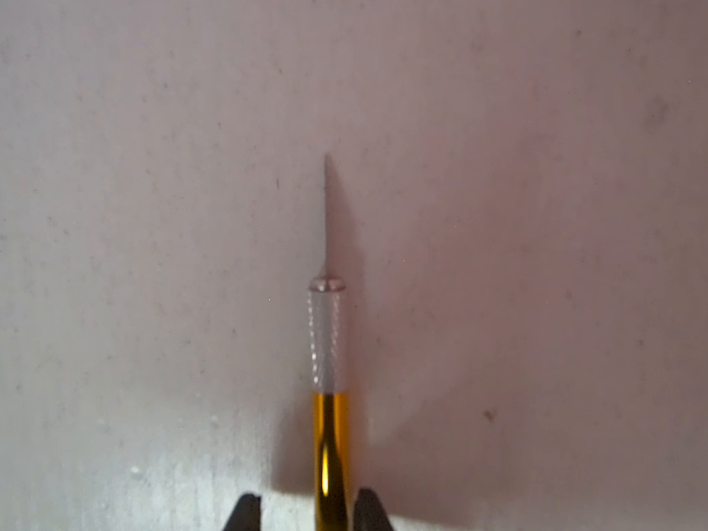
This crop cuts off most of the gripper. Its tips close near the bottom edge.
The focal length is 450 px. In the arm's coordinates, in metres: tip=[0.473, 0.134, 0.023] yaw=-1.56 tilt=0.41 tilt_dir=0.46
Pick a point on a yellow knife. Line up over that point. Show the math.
Yellow knife: at (331, 437)
Going straight down, the gripper lands at: (317, 501)
Offset right in the image ≈ 0.003 m
Offset up in the image ≈ 0.014 m
Image right, in the arm's axes = (cos(yaw), sin(yaw)) = (cos(-1.56), sin(-1.56)) = (0.011, -1.000)
Image up, in the arm's axes = (-sin(yaw), cos(yaw)) = (1.000, 0.011)
Move = offset right * image right + offset up * image up = 0.003 * (0.011, -1.000) + 0.014 * (1.000, 0.011) = (0.014, -0.003) m
Goal = tip + move = (0.473, 0.134) + (0.014, -0.003) = (0.487, 0.131) m
Distance to move = sqrt(0.014^2 + (-0.003)^2) = 0.014 m
Lined up before moving (within 0.02 m)? 0.014 < 0.02, so yes
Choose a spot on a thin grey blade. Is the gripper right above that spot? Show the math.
Thin grey blade: at (326, 212)
Going straight down, the gripper lands at: (317, 501)
Offset right in the image ≈ 0.002 m
Offset up in the image ≈ 0.059 m
Image right, in the arm's axes = (cos(yaw), sin(yaw)) = (cos(-1.56), sin(-1.56)) = (0.011, -1.000)
Image up, in the arm's axes = (-sin(yaw), cos(yaw)) = (1.000, 0.011)
Move = offset right * image right + offset up * image up = 0.002 * (0.011, -1.000) + 0.059 * (1.000, 0.011) = (0.059, -0.001) m
Goal = tip + move = (0.473, 0.134) + (0.059, -0.001) = (0.532, 0.133) m
Distance to move = sqrt(0.059^2 + (-0.001)^2) = 0.059 m
Lined up (within 0.02 m)? 0.059 >= 0.02, so no
